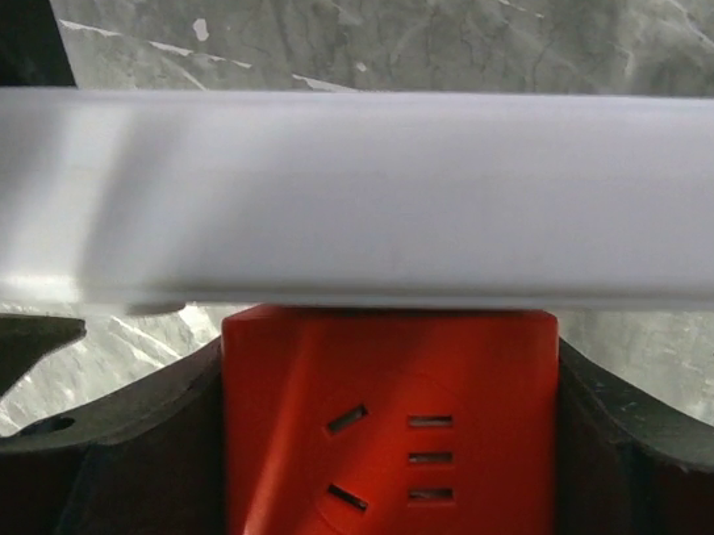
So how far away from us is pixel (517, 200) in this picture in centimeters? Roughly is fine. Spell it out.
Eight centimetres.
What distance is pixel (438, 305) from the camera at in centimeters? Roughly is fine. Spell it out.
Eight centimetres.
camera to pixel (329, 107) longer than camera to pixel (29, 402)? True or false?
False.
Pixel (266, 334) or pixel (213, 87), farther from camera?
Pixel (213, 87).
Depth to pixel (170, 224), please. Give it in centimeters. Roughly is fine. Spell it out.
Eight centimetres.
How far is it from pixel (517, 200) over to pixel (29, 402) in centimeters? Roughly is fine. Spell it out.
Thirty-five centimetres.
